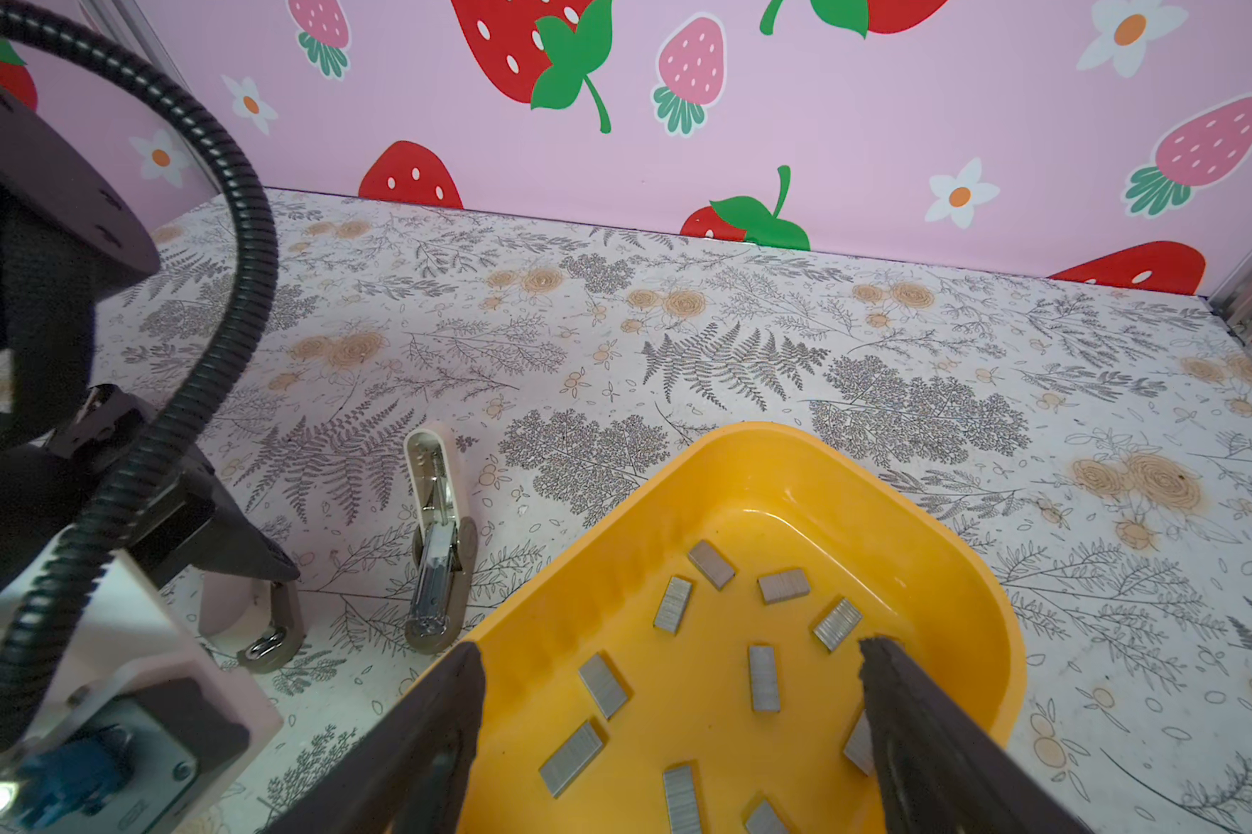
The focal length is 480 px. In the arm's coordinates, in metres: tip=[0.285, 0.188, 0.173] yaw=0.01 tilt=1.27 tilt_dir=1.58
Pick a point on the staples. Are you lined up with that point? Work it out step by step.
Staples: pixel (764, 675)
Spot straight below the gripper: (676, 807)
Offset right in the image ≈ 0.043 m
Offset up in the image ≈ 0.048 m
Image right, in the arm's axes = (cos(yaw), sin(yaw)) = (cos(0.01), sin(0.01)) = (1.000, 0.010)
Image up, in the arm's axes = (-sin(yaw), cos(yaw)) = (-0.010, 1.000)
Move = offset right × image right + offset up × image up = 0.043 × (1.000, 0.010) + 0.048 × (-0.010, 1.000) = (0.043, 0.048) m
Target = tip + move = (0.285, 0.188) + (0.043, 0.048) = (0.328, 0.236) m
Distance to move = √(0.043² + 0.048²) = 0.064 m
Lined up (within 0.02 m)? 0.064 ≥ 0.02, so no
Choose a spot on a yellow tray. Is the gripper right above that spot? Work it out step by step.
Yellow tray: pixel (945, 572)
Spot straight below the gripper: (676, 807)
Offset right in the image ≈ 0.127 m
Offset up in the image ≈ 0.073 m
Image right, in the arm's axes = (cos(yaw), sin(yaw)) = (cos(0.01), sin(0.01)) = (1.000, 0.010)
Image up, in the arm's axes = (-sin(yaw), cos(yaw)) = (-0.010, 1.000)
Move = offset right × image right + offset up × image up = 0.127 × (1.000, 0.010) + 0.073 × (-0.010, 1.000) = (0.126, 0.074) m
Target = tip + move = (0.285, 0.188) + (0.126, 0.074) = (0.411, 0.262) m
Distance to move = √(0.126² + 0.074²) = 0.146 m
Lined up (within 0.02 m)? 0.146 ≥ 0.02, so no
